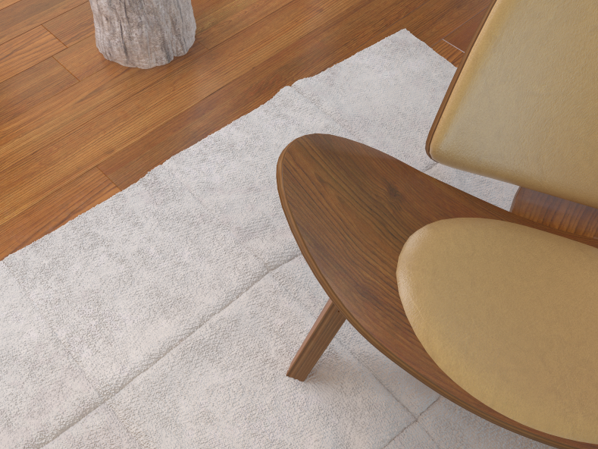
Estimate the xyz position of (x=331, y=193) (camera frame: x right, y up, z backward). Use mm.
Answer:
(51, 48, -1059)

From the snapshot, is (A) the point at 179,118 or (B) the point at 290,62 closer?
(A) the point at 179,118

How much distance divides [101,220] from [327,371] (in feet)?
2.10

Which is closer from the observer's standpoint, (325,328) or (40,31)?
(325,328)

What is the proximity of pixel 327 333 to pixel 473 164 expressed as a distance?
1.37 feet

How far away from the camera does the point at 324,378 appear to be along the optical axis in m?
1.37

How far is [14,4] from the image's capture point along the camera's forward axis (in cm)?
203

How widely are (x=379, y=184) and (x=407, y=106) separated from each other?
0.73 meters

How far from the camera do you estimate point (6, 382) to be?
1336mm

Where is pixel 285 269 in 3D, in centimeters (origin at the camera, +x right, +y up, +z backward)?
(-3, -10, -150)

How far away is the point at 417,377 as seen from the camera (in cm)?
98

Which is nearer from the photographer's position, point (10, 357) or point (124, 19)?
point (10, 357)

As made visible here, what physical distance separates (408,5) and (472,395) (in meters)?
1.44

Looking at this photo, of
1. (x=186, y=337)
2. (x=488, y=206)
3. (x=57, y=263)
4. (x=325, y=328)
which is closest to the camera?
(x=325, y=328)

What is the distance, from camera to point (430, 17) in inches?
81.2

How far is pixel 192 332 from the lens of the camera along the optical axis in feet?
4.62

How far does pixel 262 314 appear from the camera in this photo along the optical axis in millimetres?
1439

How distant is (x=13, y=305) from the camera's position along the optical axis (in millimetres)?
1430

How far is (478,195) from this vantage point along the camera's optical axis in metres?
1.66

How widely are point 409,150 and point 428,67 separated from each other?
13.0 inches

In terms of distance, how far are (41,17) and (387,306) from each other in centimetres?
153

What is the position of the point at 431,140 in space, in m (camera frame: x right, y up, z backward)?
(0.24, 0.15, -1.25)

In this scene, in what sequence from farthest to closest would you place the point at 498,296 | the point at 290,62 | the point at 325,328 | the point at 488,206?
the point at 290,62
the point at 488,206
the point at 325,328
the point at 498,296
